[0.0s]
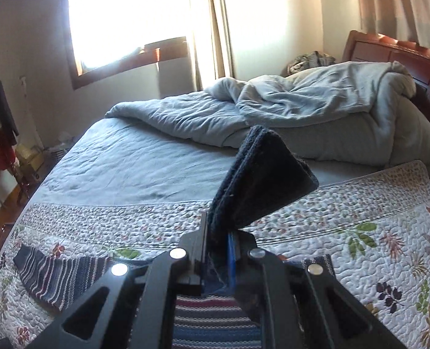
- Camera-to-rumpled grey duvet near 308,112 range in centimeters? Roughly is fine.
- Measured from the camera, the rumpled grey duvet near 308,112 is 53 cm away.
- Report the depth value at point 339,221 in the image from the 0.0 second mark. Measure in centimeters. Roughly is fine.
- Point 339,221 in the image from the 0.0 second mark appears at a camera distance of 37 cm.
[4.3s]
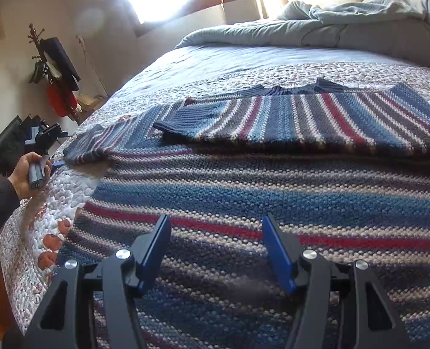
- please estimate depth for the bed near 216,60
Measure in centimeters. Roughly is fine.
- The depth of the bed near 216,60 is 71 cm.
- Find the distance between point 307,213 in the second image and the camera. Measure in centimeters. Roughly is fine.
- Measured from the camera, point 307,213 in the second image is 12 cm away.
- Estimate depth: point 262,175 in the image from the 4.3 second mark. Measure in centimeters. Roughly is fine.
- Point 262,175 in the image from the 4.3 second mark appears at a camera distance of 17 cm.
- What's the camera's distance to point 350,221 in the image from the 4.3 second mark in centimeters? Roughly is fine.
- The distance between the lens and point 350,221 in the image from the 4.3 second mark is 10 cm.
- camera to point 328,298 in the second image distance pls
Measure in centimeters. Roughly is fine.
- In camera coordinates, point 328,298 in the second image has a depth of 5 cm.
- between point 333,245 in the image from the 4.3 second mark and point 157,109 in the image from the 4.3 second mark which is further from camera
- As for point 333,245 in the image from the 4.3 second mark and point 157,109 in the image from the 4.3 second mark, the farther away is point 157,109 in the image from the 4.3 second mark.
